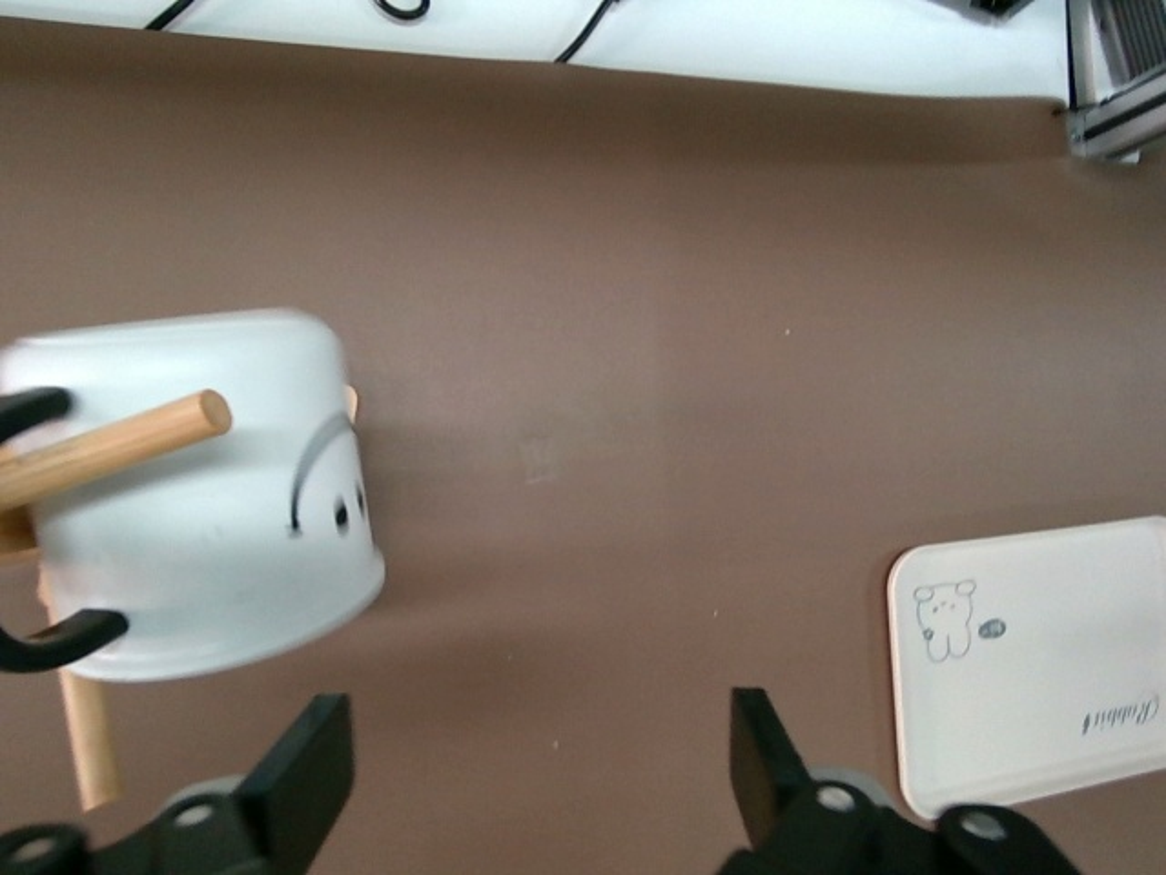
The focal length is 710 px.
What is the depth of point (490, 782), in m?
0.482
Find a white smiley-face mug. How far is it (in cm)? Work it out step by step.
Pixel: (232, 551)
Endpoints: (160, 321), (227, 668)
Span in the image = sqrt((227 - 160)^2 + (668 - 321)^2) = 353 px
Real span ≈ 9.2 cm
Distance from the camera = focal length * real span / span in the image = 710 * 9.2 / 353 = 18.5 cm
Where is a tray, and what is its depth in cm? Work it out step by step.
Pixel: (1026, 637)
Endpoints: (1018, 534), (1050, 793)
Span in the image = sqrt((1050 - 1018)^2 + (793 - 534)^2) = 261 px
Real span ≈ 22.1 cm
Distance from the camera = focal length * real span / span in the image = 710 * 22.1 / 261 = 60.1 cm
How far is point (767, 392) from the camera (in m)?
0.540
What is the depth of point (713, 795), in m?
0.521
